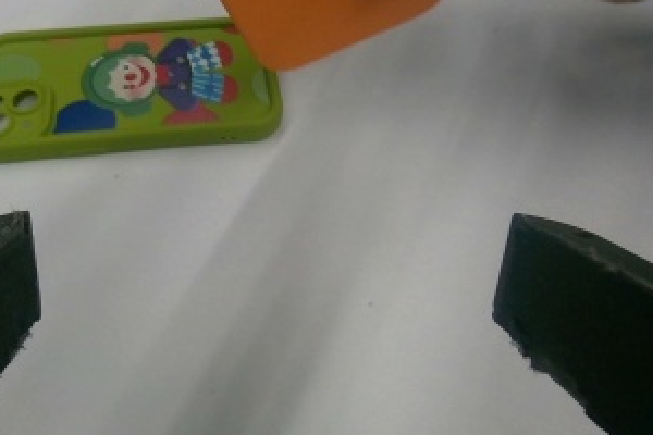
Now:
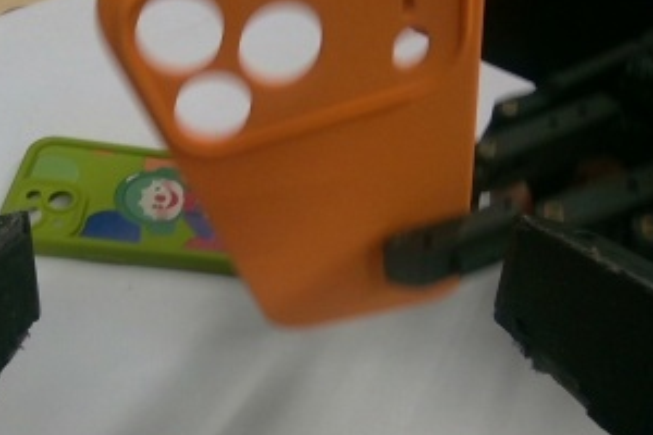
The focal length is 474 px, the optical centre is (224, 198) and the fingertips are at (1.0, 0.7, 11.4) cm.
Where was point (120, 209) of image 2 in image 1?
[90, 97]
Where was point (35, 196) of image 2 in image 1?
out of view
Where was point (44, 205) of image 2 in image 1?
[10, 109]
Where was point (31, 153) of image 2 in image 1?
out of view
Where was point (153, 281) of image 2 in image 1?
[140, 165]
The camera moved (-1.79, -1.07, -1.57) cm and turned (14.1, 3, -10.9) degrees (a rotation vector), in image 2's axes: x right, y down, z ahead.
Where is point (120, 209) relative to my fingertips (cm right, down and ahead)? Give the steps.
Same point in image 1: (90, 97)
Lens distortion: small
With the camera's turn undone = (90, 97) rotated by (-14.1, -3, 10.9) degrees = (77, 188)
Disparity in x = 77 - 120 = -43 px
Pixels from centre = 77 - 224 = -147 px
Depth = (focal length · move right - pixels from centre · move ahead) / disparity = (474 · (-1.79) - (-147) · (-1.57)) / (-43) = (-848.46 - 230.79) / (-43) = -1079.25 / (-43) = 25.1 cm
Right of the camera = (x - centre x) · depth / focal length = (120 - 224) · 25.1 / 474 = -5.5 cm
Down from the camera = (y - centre y) · depth / focal length = (209 - 198) · 25.1 / 474 = 0.6 cm
Offset = (right, down, depth) - fingertips = (-5.5, 0.6, 25.1) - (1.0, 0.7, 11.4) = (-6.5, -0.1, 13.7) cm
Would the fingertips close on that exact spot? no
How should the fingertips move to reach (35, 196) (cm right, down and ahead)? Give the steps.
Same point in image 1: out of view, so can't triangulate
Estimated depth ≈ 25.0 cm
Right of the camera = (x - centre x) · depth / focal length = (35 - 224) · 25.0 / 474 = -10.0 cm
Down from the camera = (y - centre y) · depth / focal length = (196 - 198) · 25.0 / 474 = -0.1 cm
Offset = (right, down, depth) - fingertips = (-10.0, -0.1, 25.0) - (1.0, 0.7, 11.4) = (-11.0, -0.8, 13.6) cm
Would the fingertips close on that exact spot? no
